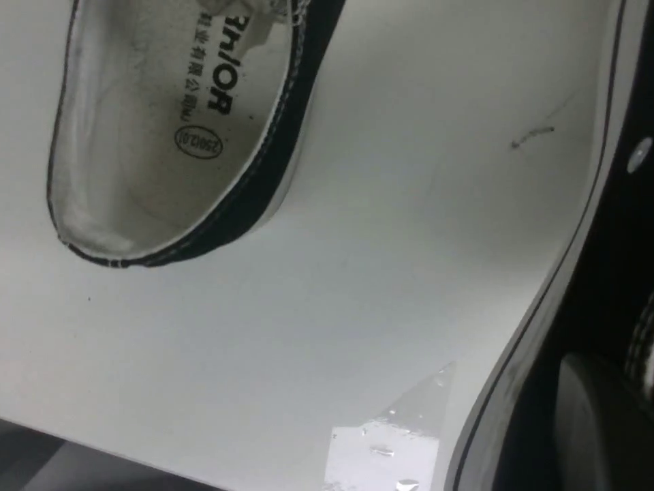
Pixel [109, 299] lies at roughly twenty-six centimetres from the camera.
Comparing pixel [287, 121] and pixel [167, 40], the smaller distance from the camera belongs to pixel [287, 121].
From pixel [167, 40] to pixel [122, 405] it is fifteen centimetres.
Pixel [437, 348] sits twenty-five centimetres from the camera.
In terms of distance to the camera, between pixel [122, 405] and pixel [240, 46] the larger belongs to pixel [122, 405].
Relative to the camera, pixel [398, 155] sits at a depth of twenty-three centimetres.
